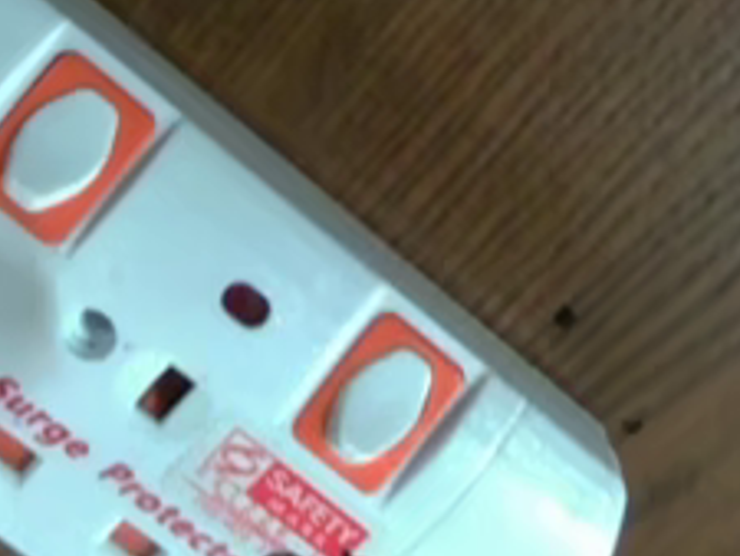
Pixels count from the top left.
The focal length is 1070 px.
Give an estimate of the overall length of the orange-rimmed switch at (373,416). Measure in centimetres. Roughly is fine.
2
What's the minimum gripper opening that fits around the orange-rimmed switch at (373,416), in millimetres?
16
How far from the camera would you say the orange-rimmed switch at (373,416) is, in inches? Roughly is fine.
6
